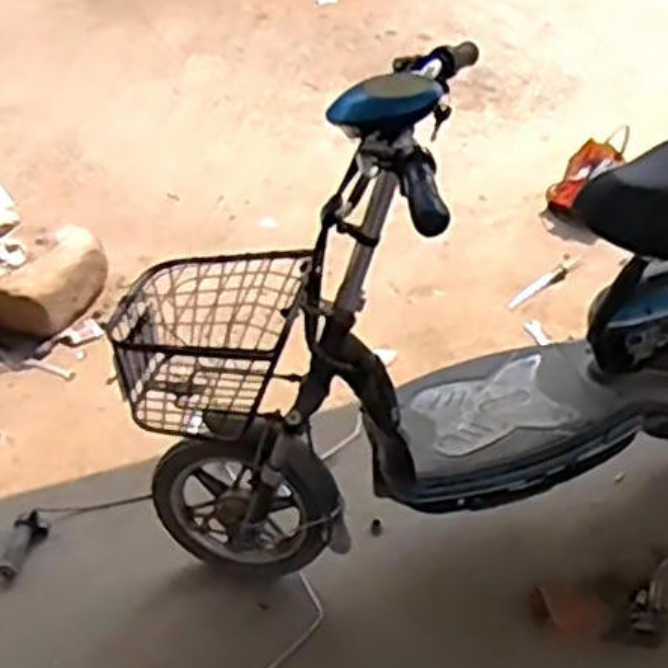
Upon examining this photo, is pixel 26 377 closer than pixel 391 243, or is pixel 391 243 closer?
pixel 26 377

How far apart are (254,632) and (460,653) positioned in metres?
0.358

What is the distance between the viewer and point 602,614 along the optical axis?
1530mm

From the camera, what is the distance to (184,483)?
1.599 meters

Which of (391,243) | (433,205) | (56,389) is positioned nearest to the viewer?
(433,205)

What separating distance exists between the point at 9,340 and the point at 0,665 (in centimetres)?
78.6

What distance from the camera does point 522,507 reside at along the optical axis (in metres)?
1.648

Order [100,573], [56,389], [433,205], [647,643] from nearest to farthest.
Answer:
[433,205], [647,643], [100,573], [56,389]

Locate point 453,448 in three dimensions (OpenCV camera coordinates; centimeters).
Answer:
(19.8, 19.1, 149.4)

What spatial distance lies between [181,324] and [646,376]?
78.5 centimetres

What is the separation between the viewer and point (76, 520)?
171.6 cm

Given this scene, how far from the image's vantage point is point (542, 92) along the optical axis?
2769 millimetres

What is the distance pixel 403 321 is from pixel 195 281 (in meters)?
0.785

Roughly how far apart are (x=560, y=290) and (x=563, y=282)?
0.020m

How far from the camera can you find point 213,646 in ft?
5.014

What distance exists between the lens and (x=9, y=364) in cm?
201.7

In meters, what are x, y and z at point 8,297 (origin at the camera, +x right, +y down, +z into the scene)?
(-0.721, -0.076, 2.049)

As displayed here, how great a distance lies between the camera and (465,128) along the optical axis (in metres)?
2.650

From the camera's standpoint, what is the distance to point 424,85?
1137 mm

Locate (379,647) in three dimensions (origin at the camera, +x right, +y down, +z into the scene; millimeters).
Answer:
(78, 537, 1513)

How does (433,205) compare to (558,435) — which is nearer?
(433,205)

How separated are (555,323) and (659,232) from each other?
81.0 cm
